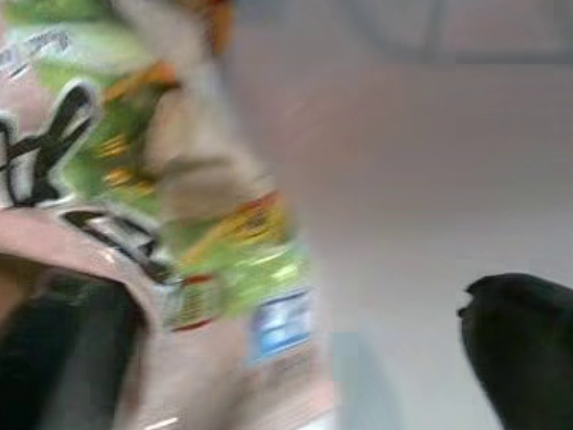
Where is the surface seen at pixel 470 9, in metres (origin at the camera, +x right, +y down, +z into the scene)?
(0.074, -0.083, 0.253)

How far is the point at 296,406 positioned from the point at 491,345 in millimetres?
54

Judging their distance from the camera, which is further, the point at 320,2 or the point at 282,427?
the point at 320,2

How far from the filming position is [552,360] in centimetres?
8.0

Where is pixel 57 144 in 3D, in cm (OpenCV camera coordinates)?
(-3.9, -1.2, 10.3)

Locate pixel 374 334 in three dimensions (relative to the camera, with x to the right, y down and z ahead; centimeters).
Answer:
(3.0, 4.2, 21.4)

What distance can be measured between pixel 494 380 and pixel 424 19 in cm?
19.2

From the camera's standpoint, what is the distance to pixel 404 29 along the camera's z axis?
260 millimetres

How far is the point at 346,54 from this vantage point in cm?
26.2

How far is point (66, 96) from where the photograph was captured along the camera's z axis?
0.350 feet

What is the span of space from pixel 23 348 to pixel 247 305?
69 mm

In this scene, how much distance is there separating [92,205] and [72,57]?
2.8cm

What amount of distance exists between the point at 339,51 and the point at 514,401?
0.194 m

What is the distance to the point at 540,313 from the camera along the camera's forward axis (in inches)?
3.25

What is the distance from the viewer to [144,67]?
0.409ft

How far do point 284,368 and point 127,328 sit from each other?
0.162 ft

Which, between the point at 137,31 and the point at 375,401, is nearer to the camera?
the point at 137,31

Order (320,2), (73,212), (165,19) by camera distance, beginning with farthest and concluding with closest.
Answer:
1. (320,2)
2. (165,19)
3. (73,212)

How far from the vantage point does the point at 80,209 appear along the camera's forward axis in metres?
0.104

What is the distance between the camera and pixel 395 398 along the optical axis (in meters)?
0.198

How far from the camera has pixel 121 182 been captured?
11.5 cm

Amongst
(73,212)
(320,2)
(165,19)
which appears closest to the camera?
(73,212)
